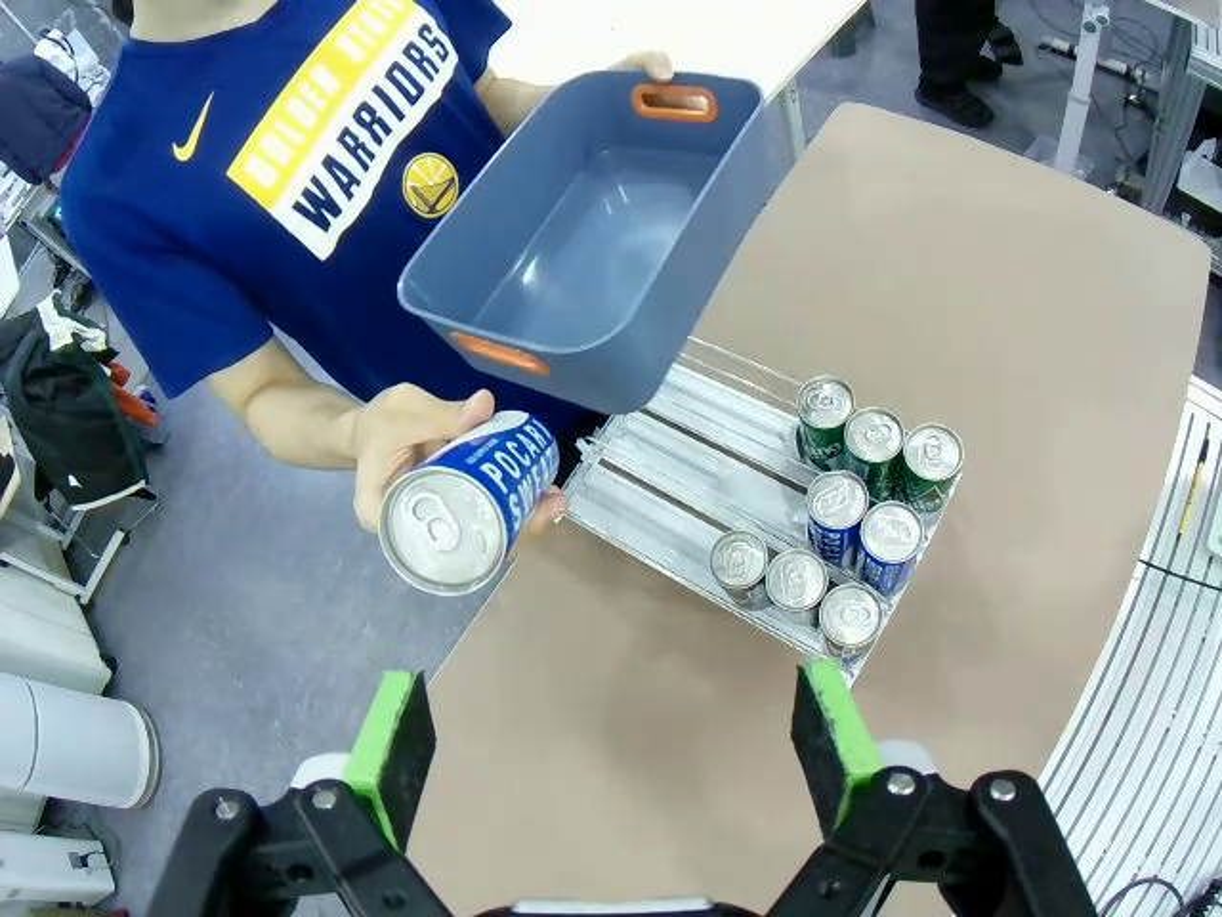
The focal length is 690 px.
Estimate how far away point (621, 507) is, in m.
0.750
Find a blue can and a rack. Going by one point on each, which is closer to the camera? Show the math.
Blue can: at (892, 533), depth ≈ 51.9 cm
Rack: at (690, 469), depth ≈ 74.3 cm
Depths: 51.9 < 74.3
Closer to the camera: blue can
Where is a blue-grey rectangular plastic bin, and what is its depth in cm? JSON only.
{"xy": [579, 258], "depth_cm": 59.2}
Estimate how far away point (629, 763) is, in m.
0.644
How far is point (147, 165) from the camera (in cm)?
44.8
